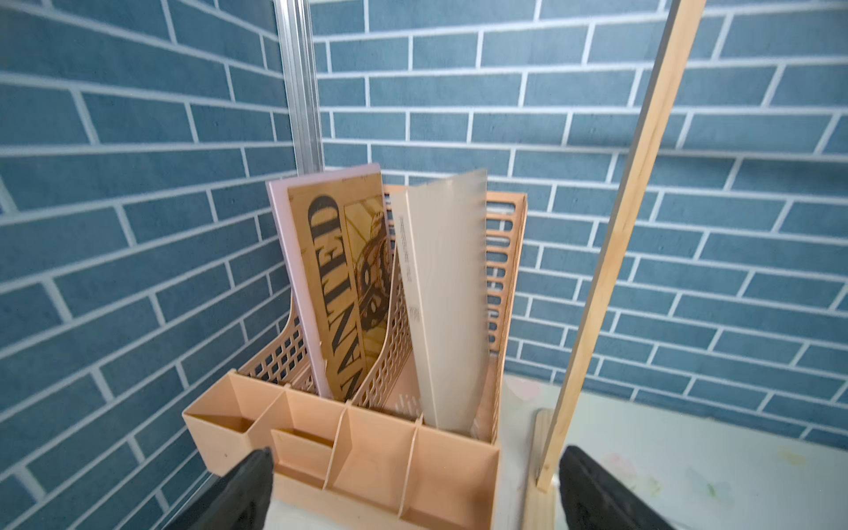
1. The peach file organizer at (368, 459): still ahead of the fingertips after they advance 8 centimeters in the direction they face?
Yes
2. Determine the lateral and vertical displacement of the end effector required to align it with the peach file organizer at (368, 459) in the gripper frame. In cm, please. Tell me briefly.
That's 5.2 centimeters left and 22.9 centimeters down.
